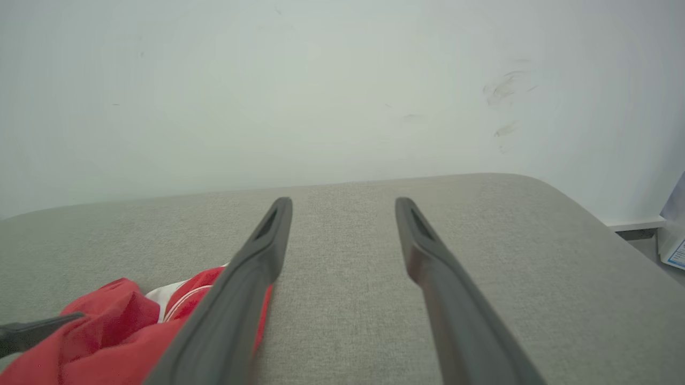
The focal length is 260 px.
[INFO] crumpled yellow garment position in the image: Not in frame
[INFO] garment (x, y): (118, 326)
